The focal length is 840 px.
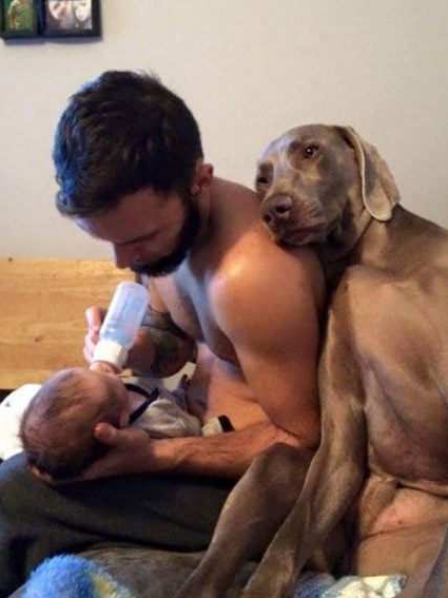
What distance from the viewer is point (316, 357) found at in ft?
4.96

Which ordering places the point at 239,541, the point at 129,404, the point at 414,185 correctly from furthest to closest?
the point at 414,185
the point at 129,404
the point at 239,541

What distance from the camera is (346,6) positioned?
2328 millimetres

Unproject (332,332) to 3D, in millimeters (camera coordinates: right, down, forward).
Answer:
(193, 60, 1490)

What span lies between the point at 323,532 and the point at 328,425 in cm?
18

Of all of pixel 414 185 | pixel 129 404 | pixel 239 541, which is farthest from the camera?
pixel 414 185

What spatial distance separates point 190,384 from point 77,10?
1264mm

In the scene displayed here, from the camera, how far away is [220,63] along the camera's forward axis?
2440 millimetres

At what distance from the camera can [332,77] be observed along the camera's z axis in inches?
93.0

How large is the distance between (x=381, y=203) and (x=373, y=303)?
0.21m

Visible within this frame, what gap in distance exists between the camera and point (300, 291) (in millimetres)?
1451

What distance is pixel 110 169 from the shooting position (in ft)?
4.54

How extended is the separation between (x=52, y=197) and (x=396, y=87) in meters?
1.09

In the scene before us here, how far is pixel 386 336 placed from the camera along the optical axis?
55.8 inches

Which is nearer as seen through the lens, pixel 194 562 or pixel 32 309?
pixel 194 562

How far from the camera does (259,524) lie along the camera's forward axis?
1.37m

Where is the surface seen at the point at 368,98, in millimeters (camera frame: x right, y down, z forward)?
(403, -559, 2341)

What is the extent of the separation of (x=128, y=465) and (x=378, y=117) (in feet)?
4.30

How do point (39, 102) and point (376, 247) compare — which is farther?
point (39, 102)

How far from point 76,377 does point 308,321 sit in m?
0.42

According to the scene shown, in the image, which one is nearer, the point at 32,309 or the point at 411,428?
the point at 411,428

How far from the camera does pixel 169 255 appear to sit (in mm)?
1539

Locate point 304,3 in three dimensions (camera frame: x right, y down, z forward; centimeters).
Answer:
(22, -83, 236)
